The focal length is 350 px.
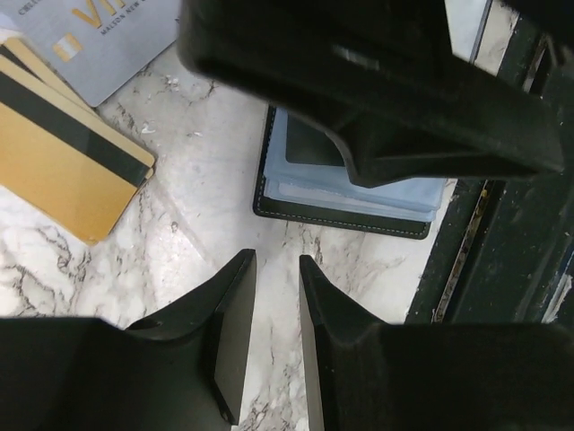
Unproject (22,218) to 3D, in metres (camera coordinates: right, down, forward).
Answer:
(-0.139, -0.001, 0.181)

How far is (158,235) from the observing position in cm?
19.1

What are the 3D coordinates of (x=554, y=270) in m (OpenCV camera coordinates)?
(0.173, 0.033, 0.227)

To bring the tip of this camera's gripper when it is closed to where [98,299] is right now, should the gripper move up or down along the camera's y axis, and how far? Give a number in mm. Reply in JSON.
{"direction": "down", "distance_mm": 26}

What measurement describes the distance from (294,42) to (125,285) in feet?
0.593

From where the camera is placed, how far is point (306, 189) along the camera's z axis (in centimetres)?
19.6

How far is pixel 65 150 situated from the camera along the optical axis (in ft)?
0.562

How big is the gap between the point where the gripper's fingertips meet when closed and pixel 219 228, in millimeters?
57

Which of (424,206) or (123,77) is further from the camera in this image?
(424,206)

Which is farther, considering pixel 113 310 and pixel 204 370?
pixel 113 310

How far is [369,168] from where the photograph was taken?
0.133m

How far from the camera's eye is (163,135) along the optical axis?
180 millimetres

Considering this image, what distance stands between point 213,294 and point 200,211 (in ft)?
0.334

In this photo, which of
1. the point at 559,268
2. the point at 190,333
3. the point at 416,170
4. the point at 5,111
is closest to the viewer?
the point at 190,333

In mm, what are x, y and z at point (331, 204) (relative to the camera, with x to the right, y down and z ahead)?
(24, -9, 199)

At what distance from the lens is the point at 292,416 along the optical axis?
229 millimetres

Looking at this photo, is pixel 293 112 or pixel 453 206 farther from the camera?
pixel 453 206

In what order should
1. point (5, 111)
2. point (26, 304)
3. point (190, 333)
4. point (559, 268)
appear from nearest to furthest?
point (190, 333) → point (5, 111) → point (26, 304) → point (559, 268)

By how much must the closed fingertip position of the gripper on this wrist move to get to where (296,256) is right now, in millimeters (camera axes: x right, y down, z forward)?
(10, 2, 55)

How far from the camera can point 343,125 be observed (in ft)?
0.310

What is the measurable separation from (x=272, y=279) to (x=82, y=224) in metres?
0.106

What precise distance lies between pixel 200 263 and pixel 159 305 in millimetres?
35

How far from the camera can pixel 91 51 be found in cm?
16.4

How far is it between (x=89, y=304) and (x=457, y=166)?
0.647ft

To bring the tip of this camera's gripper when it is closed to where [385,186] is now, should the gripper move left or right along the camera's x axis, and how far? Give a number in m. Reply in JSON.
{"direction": "right", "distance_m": 0.059}

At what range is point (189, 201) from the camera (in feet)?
0.621
